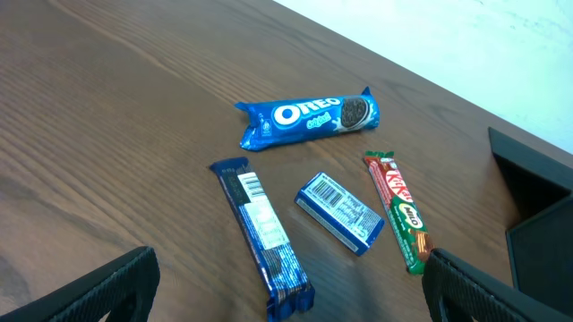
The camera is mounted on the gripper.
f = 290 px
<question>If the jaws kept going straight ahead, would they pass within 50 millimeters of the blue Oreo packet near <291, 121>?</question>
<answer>Yes.</answer>
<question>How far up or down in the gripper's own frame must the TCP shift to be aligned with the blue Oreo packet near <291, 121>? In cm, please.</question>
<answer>You'd move 2 centimeters down.</answer>
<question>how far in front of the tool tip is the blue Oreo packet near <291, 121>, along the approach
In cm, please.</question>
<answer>Looks like 21 centimeters.</answer>
